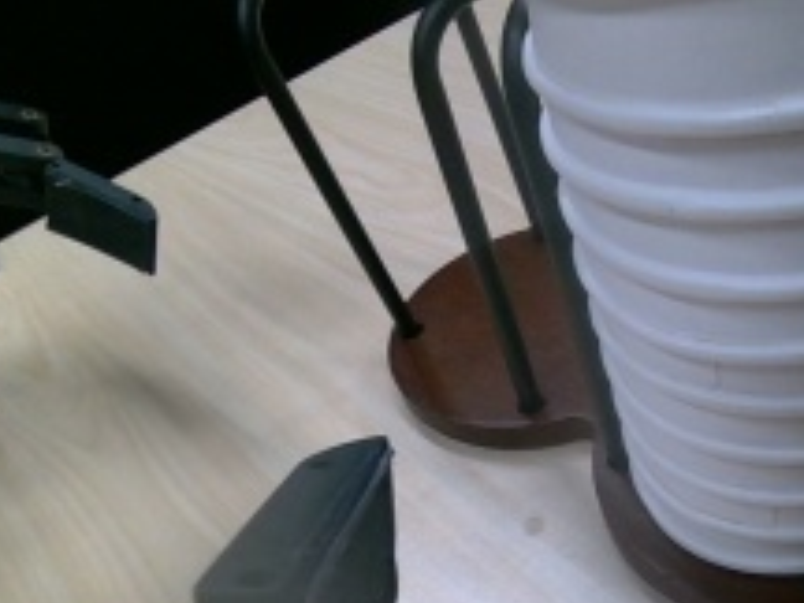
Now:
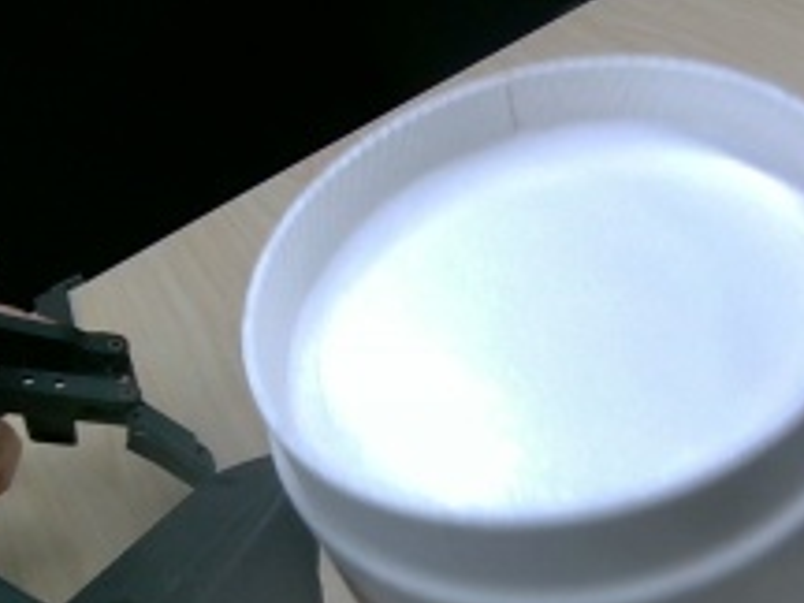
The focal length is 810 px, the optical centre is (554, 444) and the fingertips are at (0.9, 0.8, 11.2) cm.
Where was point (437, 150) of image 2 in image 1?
out of view
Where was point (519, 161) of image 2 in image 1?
out of view
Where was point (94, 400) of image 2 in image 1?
[6, 155]
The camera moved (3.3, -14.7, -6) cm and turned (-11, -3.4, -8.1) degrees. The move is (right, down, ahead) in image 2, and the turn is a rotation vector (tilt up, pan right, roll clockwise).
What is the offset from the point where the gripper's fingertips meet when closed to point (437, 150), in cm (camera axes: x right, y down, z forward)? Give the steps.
Match in image 1: out of view, so can't triangulate
Estimated depth ≈ 11.4 cm
Right of the camera = (x - centre x) * depth / focal length = (437 - 554) * 11.4 / 810 = -1.6 cm
Down from the camera = (y - centre y) * depth / focal length = (150 - 444) * 11.4 / 810 = -4.1 cm
Offset = (right, down, depth) - fingertips = (-1.6, -4.1, 11.4) - (0.9, 0.8, 11.2) = (-2.5, -4.9, 0.2) cm
Would the fingertips close on that exact spot? no
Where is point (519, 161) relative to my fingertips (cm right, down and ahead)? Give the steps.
Match in image 1: out of view, so can't triangulate
Estimated depth ≈ 11.2 cm
Right of the camera = (x - centre x) * depth / focal length = (519 - 554) * 11.2 / 810 = -0.5 cm
Down from the camera = (y - centre y) * depth / focal length = (161 - 444) * 11.2 / 810 = -3.9 cm
Offset = (right, down, depth) - fingertips = (-0.5, -3.9, 11.2) - (0.9, 0.8, 11.2) = (-1.4, -4.7, 0.0) cm
Would the fingertips close on that exact spot? no
